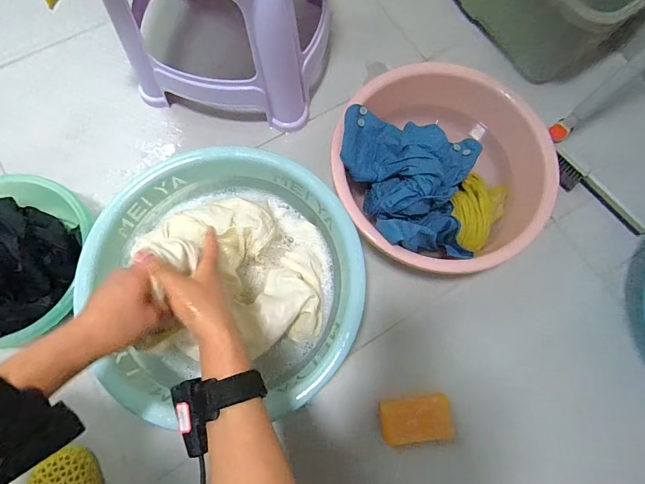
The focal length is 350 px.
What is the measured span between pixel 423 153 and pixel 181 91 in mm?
433

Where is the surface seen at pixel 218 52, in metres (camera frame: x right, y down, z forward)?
(-0.216, -0.395, 0.737)

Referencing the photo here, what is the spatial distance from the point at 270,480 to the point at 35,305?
0.435 metres

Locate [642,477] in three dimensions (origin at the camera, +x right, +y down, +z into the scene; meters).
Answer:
(0.593, 0.437, 0.656)

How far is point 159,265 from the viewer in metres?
0.353

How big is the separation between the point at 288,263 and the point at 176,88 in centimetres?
37.2

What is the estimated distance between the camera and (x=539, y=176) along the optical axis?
21.03 inches

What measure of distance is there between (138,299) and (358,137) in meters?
0.371

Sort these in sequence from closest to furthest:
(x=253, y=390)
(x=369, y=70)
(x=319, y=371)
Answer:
(x=253, y=390) → (x=319, y=371) → (x=369, y=70)

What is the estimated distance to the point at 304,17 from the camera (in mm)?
722

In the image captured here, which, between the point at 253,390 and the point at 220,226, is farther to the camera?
the point at 220,226

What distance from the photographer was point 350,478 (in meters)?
0.503

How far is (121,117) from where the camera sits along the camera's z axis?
26.00 inches

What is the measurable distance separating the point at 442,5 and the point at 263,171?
23.97 inches

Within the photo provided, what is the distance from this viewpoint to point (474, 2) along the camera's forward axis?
0.739 metres

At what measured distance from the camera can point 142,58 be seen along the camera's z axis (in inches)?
22.44

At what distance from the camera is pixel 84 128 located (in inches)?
25.96

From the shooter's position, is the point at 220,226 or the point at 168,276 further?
the point at 220,226

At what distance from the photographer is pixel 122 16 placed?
508 mm

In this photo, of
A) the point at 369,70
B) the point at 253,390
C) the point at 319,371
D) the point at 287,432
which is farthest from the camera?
the point at 369,70

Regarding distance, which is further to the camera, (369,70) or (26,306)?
(369,70)

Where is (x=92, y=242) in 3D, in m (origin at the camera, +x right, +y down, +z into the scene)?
(-0.314, 0.000, 0.482)

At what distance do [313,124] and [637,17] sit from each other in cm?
59.0
